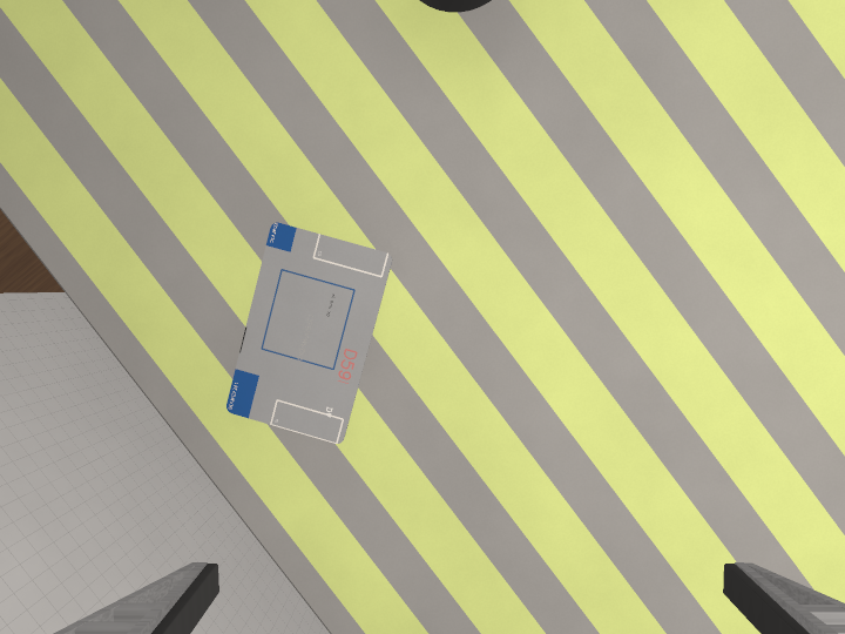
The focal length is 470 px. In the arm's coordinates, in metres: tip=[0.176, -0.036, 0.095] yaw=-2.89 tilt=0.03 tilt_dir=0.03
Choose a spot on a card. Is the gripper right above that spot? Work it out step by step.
Card: pixel (308, 332)
Going straight down, the gripper lands at: (456, 426)
Error right in the image ≈ -0.064 m
Error up in the image ≈ 0.041 m
Image right, in the arm's axes = (cos(yaw), sin(yaw)) = (cos(-2.89), sin(-2.89)) = (-0.969, -0.249)
Image up, in the arm's axes = (-sin(yaw), cos(yaw)) = (0.249, -0.969)
Move = error right × image right + error up × image up = -0.064 × (-0.969, -0.249) + 0.041 × (0.249, -0.969) = (0.072, -0.024) m
New position = tip + move = (0.176, -0.036) + (0.072, -0.024) = (0.248, -0.060) m
Length of the move = √(0.072² + (-0.024)²) = 0.076 m
Lined up (within 0.02 m)? 0.076 ≥ 0.02, so no
